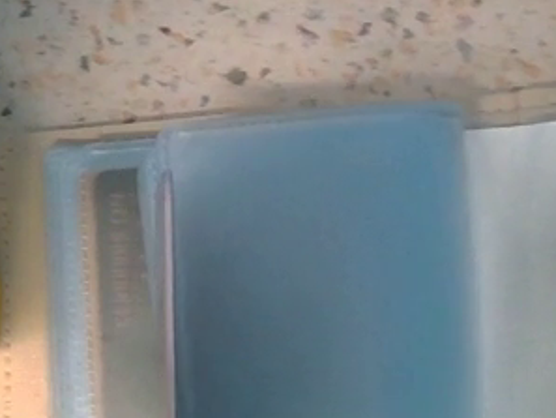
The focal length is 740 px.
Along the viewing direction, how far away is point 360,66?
Maybe 0.15 metres.
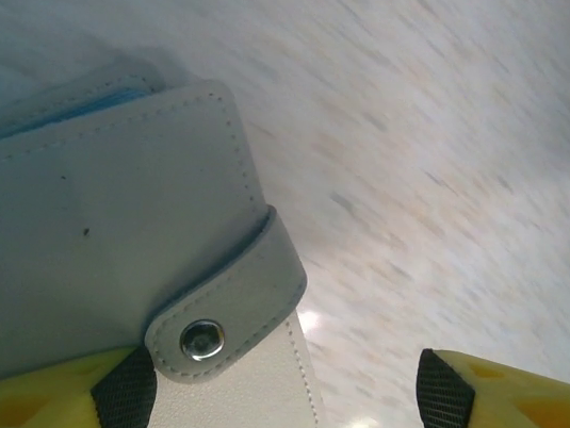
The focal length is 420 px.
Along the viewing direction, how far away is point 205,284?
Maybe 0.09 metres.
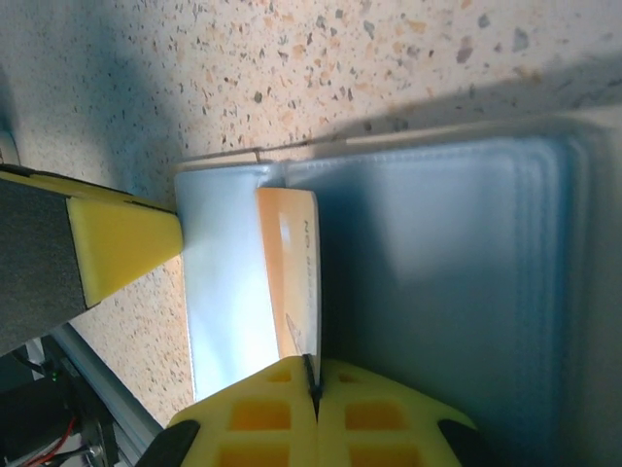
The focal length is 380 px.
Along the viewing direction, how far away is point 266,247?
Maybe 0.12 metres.
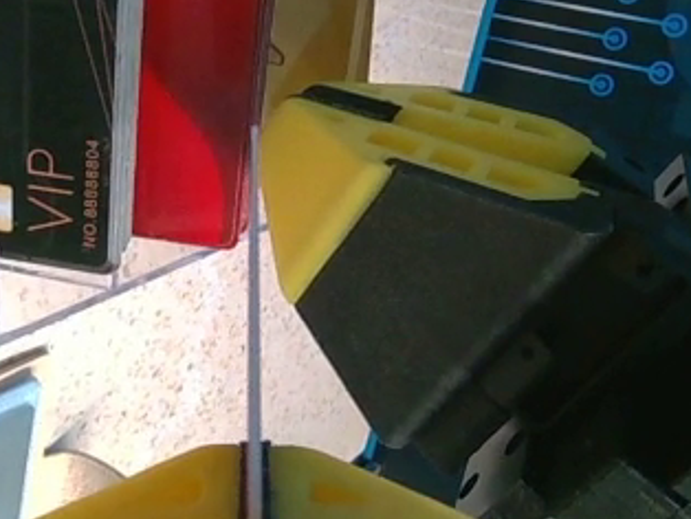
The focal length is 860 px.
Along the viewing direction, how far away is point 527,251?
Maybe 0.15 metres.
